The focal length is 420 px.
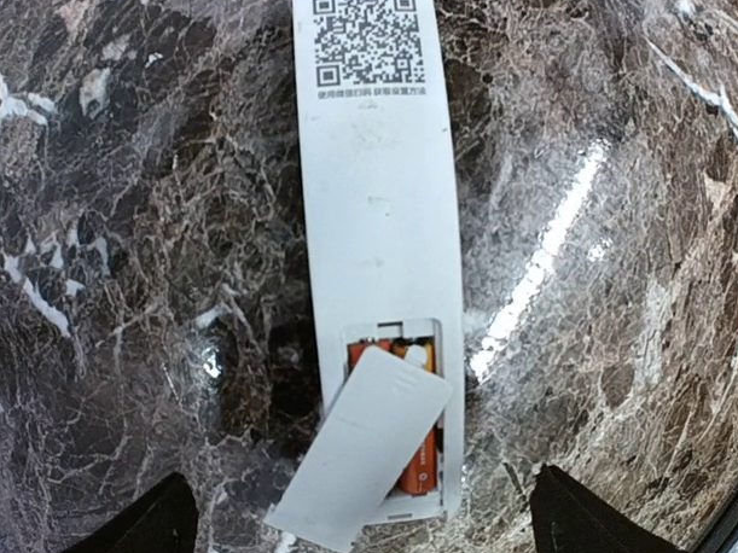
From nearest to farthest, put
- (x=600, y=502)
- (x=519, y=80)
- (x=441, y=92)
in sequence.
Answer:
(x=600, y=502), (x=441, y=92), (x=519, y=80)

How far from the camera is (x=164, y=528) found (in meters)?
0.073

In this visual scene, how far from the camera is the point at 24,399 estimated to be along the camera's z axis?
11.1 cm

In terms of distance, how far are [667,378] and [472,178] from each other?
108 mm

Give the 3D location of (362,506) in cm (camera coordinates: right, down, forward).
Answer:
(-0.1, 6.1, 9.9)

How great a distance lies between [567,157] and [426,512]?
11.3 cm

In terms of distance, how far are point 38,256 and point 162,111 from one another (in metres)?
0.064

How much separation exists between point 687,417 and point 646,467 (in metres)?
0.027

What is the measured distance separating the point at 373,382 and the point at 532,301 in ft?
0.186

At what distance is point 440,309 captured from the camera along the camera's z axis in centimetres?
9.6

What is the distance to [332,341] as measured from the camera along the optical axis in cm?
9.5

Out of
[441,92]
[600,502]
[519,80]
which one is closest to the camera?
[600,502]

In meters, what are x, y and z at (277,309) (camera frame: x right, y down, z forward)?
(-0.026, 0.009, 0.114)

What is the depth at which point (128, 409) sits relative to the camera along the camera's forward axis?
11.4 cm

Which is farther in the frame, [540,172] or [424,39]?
[540,172]

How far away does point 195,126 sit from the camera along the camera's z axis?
0.107m

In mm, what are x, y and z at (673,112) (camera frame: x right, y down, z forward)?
(112, -60, 116)

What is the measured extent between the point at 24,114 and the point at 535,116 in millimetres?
169

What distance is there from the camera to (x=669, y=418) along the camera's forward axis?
129 millimetres

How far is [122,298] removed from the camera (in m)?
0.110

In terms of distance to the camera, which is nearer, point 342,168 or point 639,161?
point 342,168

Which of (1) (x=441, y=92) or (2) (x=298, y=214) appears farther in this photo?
(2) (x=298, y=214)

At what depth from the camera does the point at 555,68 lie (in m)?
0.111
